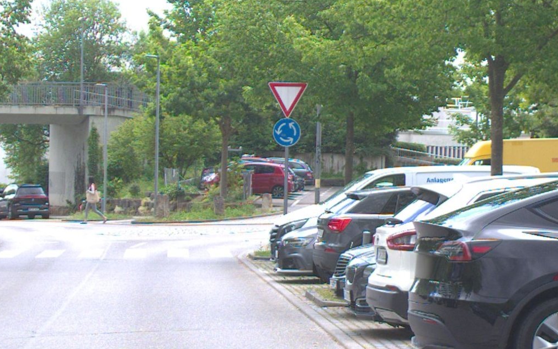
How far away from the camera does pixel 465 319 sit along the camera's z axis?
44.4ft

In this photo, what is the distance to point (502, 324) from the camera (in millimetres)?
13489

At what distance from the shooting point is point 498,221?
13.5 m

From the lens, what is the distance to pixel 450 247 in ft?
44.7

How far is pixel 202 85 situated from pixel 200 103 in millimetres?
3497

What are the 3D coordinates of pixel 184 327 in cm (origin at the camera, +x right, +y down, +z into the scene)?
(-104, 167, 2075)

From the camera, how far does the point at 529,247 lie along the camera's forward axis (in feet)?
44.0

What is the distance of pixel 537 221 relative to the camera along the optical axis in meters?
13.4

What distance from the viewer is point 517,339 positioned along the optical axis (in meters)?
13.3

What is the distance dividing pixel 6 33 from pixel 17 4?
204 cm

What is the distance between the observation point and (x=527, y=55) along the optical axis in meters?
24.2

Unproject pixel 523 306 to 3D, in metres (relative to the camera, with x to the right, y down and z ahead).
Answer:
(1.72, 0.93, 13.33)

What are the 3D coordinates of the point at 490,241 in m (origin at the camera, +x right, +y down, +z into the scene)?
(1.51, 0.48, 13.48)

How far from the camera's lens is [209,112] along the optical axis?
73441 mm
